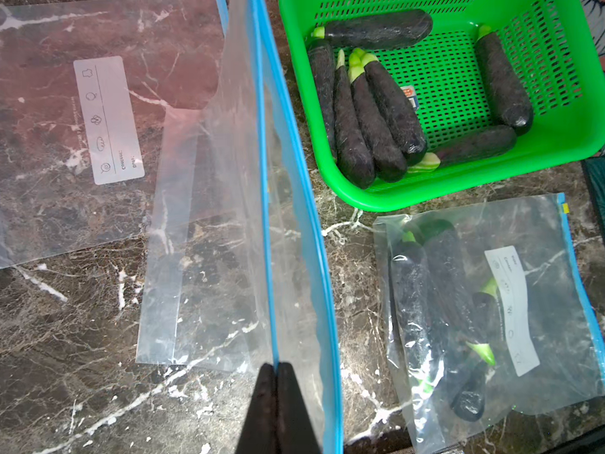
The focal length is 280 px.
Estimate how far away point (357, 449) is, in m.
0.337
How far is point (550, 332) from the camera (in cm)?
38.7
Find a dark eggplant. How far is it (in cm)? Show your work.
Location: (508, 97)
Edge pixels: (477, 40), (525, 132)
Size in pixels = √((525 − 477)² + (132 − 40)²) = 104 px
Physical size ≈ 14.8 cm
Depth = focal length × physical size / size in pixels = 280 × 14.8 / 104 = 39.8 cm
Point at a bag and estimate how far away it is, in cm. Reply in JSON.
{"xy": [496, 345], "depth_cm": 34.7}
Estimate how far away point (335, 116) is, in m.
0.352
